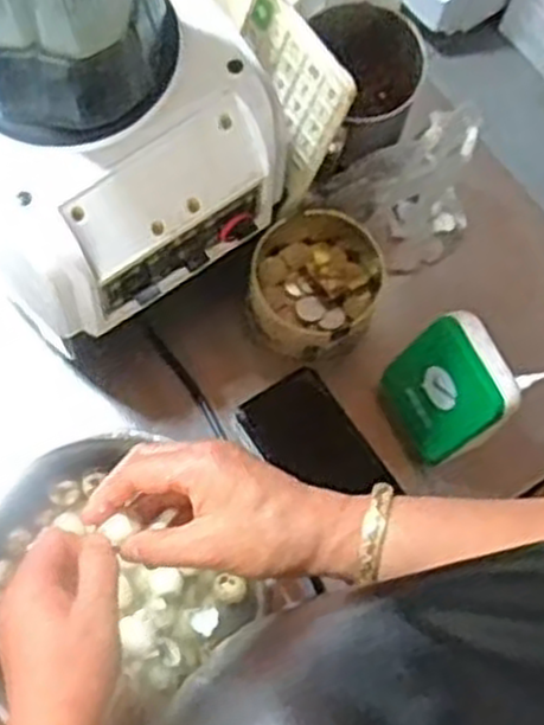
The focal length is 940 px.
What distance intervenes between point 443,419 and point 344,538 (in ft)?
0.863

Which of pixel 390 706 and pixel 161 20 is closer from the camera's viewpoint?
pixel 390 706

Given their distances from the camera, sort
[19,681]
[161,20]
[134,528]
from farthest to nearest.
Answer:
[161,20], [134,528], [19,681]

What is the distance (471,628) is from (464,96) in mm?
1927

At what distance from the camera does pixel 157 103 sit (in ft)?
2.174

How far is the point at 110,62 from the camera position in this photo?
61.5 centimetres

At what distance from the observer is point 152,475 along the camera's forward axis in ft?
1.676

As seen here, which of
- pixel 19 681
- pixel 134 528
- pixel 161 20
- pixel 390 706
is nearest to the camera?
pixel 390 706

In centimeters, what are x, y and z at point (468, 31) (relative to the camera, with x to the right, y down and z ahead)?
(38.5, -65.8, 202.3)

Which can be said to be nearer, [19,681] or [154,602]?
[19,681]

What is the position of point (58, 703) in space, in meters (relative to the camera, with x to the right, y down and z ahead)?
(-0.108, 0.174, 0.454)

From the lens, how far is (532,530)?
0.471m

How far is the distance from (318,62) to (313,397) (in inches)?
9.99

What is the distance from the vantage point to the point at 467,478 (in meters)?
0.808

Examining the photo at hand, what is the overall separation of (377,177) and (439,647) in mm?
566

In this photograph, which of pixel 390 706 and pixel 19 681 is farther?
pixel 19 681

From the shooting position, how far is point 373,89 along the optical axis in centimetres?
88.0

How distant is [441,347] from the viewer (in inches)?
28.65

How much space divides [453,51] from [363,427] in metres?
1.438

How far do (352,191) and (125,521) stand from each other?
1.436 ft

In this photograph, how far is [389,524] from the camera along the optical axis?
1.602 ft

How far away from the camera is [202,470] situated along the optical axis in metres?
0.498

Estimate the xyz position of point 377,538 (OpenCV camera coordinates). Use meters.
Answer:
(0.053, 0.091, 0.486)
